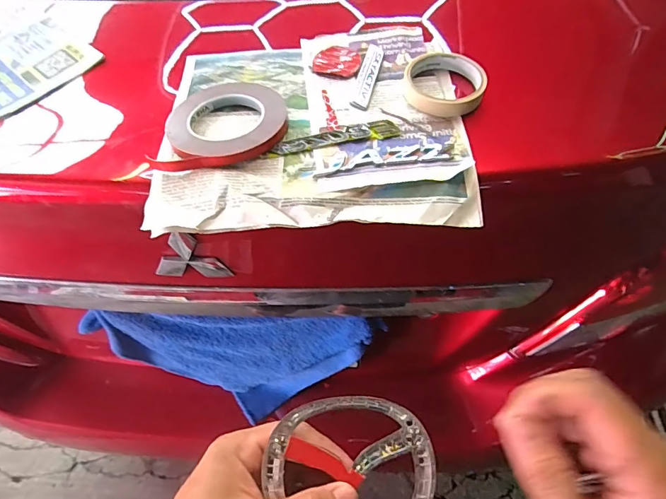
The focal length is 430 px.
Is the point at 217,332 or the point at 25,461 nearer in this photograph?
the point at 217,332

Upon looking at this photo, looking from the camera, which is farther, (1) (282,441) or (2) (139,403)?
(2) (139,403)

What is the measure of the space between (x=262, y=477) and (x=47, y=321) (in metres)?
0.65

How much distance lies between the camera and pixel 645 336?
30.45 inches

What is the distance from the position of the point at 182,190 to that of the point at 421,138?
0.25m

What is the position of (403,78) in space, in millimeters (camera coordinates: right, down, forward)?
(79, -194, 486)

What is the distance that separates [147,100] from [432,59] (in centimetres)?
39.2

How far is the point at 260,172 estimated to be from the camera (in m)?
0.42

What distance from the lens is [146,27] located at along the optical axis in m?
0.57

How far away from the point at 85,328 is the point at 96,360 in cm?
11.1

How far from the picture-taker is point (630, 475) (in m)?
0.19

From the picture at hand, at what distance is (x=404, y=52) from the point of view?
0.53m

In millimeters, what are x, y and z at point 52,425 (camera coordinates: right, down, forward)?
(-502, 315, 767)

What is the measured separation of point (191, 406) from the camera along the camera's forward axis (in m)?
0.84

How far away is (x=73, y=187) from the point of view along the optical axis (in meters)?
0.60

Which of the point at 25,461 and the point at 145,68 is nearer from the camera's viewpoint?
the point at 145,68

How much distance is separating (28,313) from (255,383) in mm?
406

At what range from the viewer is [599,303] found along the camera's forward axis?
1.900 feet

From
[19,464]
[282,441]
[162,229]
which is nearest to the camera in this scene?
[282,441]

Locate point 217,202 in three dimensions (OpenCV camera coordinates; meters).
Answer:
(-0.108, -0.044, 0.403)

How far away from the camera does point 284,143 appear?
0.45 meters

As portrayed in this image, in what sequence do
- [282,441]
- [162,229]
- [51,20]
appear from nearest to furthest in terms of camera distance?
[282,441] → [162,229] → [51,20]

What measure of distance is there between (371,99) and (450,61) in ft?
0.35
